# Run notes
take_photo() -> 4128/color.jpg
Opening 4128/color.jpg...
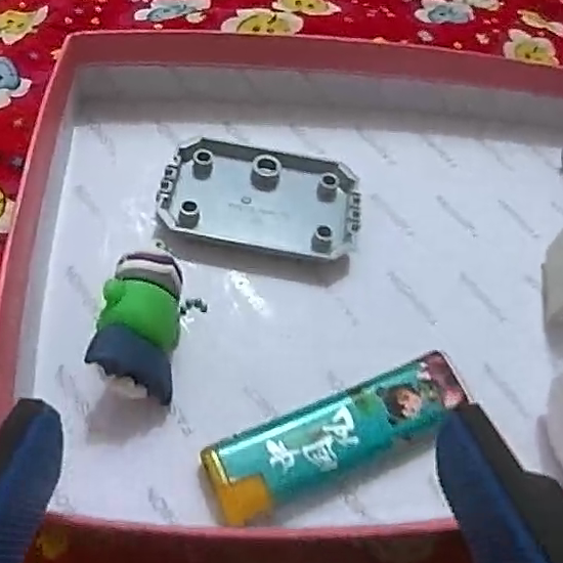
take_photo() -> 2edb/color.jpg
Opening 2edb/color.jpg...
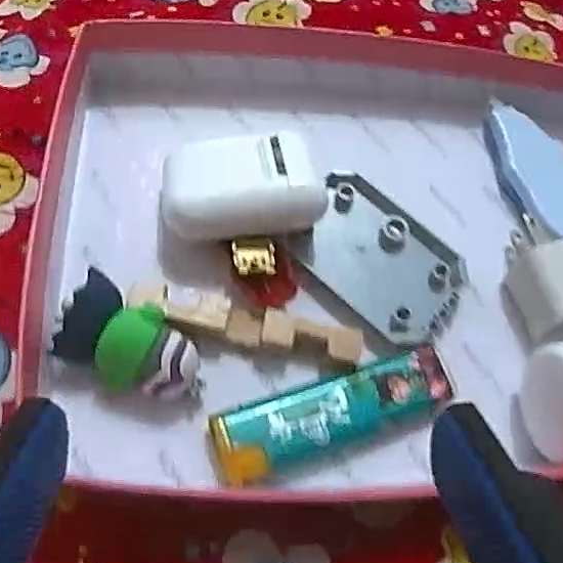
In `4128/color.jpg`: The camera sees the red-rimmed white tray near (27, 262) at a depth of 17.8 centimetres.
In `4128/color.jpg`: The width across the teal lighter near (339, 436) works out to 2.2 centimetres.
